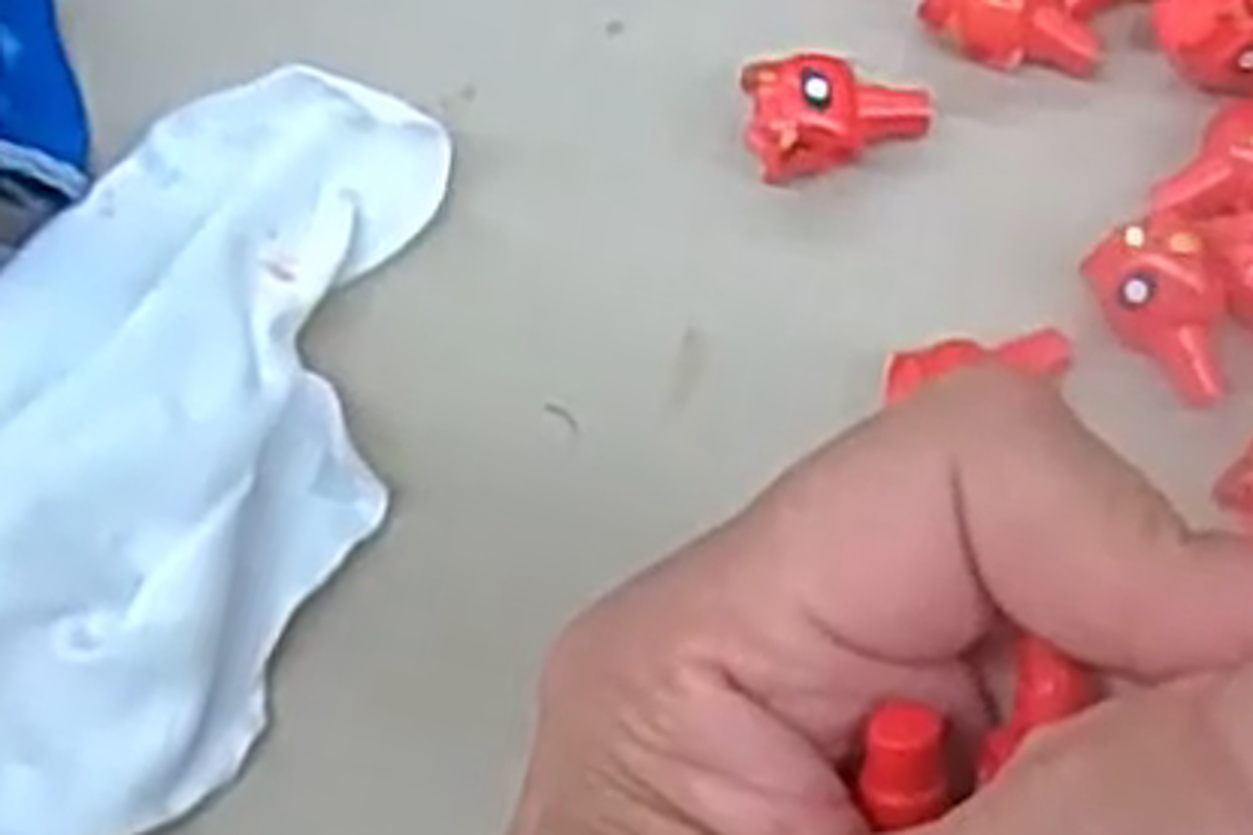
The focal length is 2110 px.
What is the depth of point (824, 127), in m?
0.292
